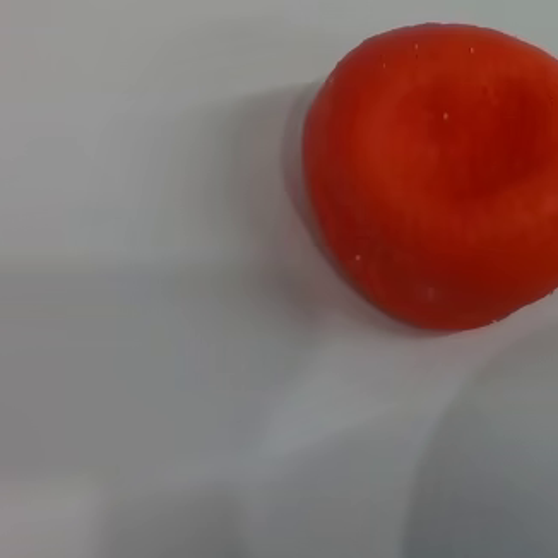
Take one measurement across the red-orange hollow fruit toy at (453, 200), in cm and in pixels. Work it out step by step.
True span ≈ 8.0 cm
Edge pixels: (453, 24), (453, 329)
Apparent span = 329 − 24 = 305 px
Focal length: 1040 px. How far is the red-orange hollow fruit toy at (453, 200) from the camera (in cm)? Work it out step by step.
Depth = focal length × true span / apparent span = 1040 × 8.0 / 305 = 27.3 cm
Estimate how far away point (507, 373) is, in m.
0.290
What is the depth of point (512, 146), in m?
0.264
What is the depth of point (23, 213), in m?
0.275
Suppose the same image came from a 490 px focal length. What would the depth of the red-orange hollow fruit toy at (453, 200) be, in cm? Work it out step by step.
Depth = focal length × true span / apparent span = 490 × 8.0 / 305 = 12.9 cm
